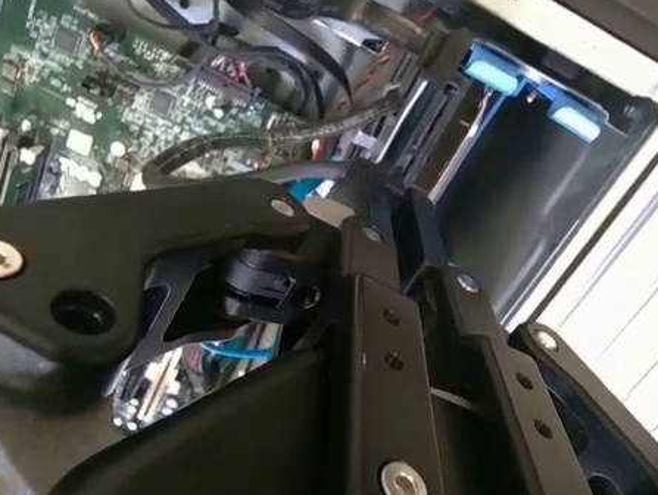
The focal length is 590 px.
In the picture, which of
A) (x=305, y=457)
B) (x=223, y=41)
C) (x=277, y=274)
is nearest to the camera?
(x=305, y=457)

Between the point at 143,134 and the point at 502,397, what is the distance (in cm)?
30.2

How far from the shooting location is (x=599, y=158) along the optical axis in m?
0.197

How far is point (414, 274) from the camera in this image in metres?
0.130

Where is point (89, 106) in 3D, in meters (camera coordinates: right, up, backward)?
(-0.138, 0.081, -0.341)

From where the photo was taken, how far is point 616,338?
38.9cm

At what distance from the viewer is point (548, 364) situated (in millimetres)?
111

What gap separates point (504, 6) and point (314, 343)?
0.113 m

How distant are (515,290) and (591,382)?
108 millimetres

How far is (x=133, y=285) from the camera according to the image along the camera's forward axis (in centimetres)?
7.9

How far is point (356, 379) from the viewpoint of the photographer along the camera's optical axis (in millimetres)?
78

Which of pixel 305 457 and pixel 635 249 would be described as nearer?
pixel 305 457

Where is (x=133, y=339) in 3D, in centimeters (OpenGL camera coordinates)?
(-2.4, -1.1, -7.3)

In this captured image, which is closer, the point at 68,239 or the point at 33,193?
the point at 68,239

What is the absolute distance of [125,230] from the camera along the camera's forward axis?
87 millimetres

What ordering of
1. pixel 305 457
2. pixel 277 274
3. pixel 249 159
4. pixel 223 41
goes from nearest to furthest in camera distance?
pixel 305 457, pixel 277 274, pixel 223 41, pixel 249 159

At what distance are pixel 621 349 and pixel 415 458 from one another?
378 millimetres

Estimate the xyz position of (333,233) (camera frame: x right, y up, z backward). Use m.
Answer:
(0.001, 0.003, -0.123)

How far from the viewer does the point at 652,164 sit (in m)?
0.174

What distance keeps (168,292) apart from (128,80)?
0.874ft

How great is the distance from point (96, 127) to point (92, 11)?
65 millimetres

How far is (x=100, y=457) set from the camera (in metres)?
0.064

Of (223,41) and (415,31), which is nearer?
(415,31)
